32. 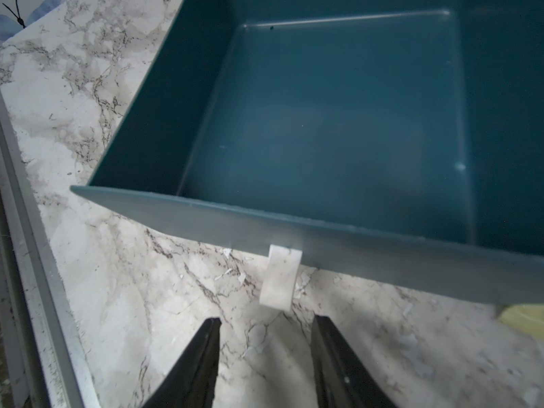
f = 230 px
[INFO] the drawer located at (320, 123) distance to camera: 16 cm.
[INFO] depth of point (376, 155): 15 cm.
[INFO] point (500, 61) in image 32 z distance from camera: 13 cm.
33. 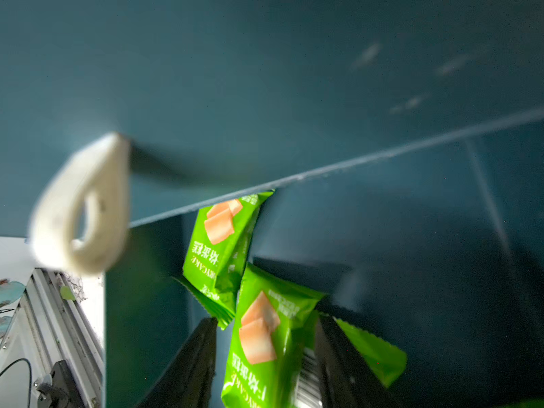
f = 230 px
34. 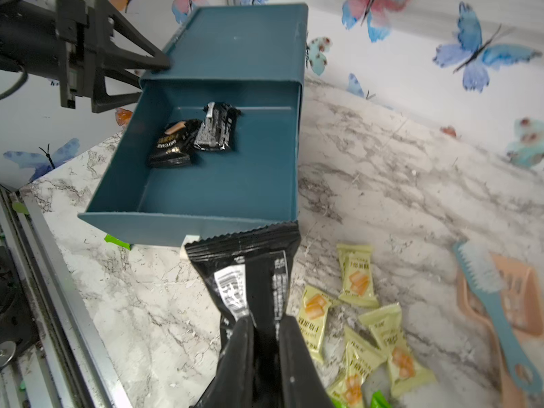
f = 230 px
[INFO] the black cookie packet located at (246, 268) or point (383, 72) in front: The black cookie packet located at (246, 268).
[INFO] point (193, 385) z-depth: 28 cm.
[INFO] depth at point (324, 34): 58 cm.
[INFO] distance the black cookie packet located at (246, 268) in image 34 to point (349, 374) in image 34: 25 cm.
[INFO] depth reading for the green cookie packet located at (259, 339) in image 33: 10 cm.
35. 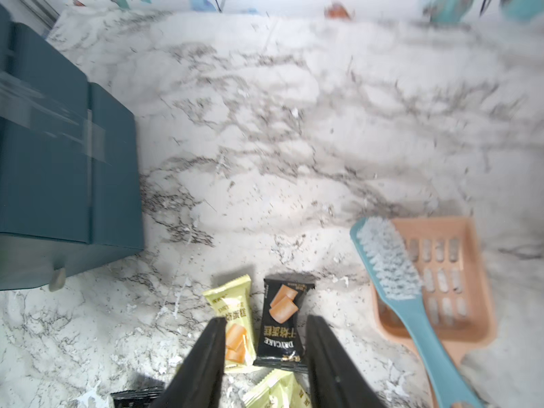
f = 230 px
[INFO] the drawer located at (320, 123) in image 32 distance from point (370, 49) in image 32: 7 cm.
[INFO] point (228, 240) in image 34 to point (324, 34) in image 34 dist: 65 cm.
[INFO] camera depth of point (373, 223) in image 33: 11 cm.
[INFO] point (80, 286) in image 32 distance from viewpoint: 15 cm.
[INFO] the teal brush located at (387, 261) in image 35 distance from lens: 20 cm.
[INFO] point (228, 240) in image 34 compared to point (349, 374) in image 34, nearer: Point (228, 240) in image 34.
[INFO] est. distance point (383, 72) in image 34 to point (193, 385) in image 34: 66 cm.
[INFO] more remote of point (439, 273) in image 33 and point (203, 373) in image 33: Point (439, 273) in image 33.
